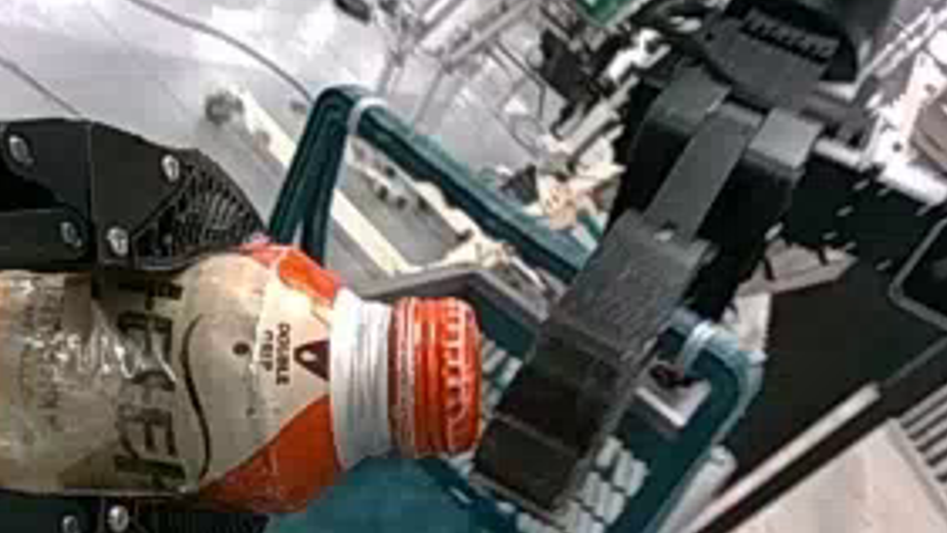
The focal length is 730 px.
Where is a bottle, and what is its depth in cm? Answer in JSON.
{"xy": [217, 382], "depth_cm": 13.4}
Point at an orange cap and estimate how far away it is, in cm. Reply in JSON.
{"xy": [436, 382], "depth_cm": 14.7}
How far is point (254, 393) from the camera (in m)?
0.134
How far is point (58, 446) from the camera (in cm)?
13.7
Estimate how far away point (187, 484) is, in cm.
13.9
